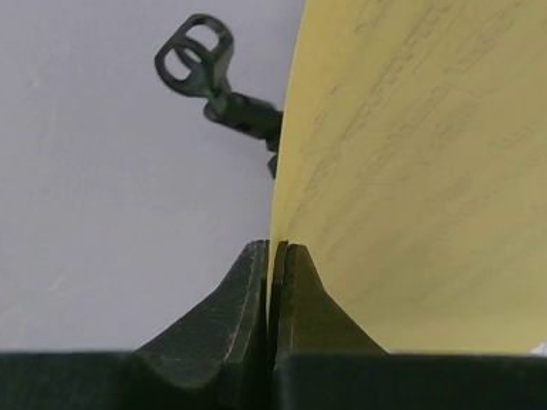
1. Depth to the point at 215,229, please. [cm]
I'd estimate 49.6 cm.
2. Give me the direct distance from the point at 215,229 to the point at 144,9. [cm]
Close to 19.1 cm.
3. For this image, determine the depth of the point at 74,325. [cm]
That's 41.7 cm.
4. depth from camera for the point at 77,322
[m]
0.419 m, roughly.
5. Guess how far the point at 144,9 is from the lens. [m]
The depth is 0.428 m.
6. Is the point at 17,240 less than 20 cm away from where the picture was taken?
nope
